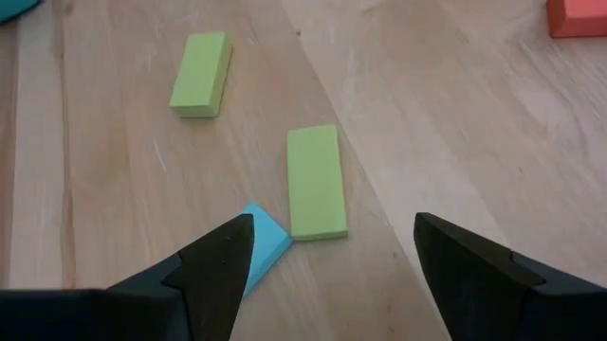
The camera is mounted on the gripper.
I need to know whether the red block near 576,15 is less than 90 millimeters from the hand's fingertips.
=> no
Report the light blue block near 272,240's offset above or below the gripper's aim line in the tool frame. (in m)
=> 0.031 meters down
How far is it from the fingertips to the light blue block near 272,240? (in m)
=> 0.055 meters
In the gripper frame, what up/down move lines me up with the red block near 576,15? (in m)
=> 0.076 meters up
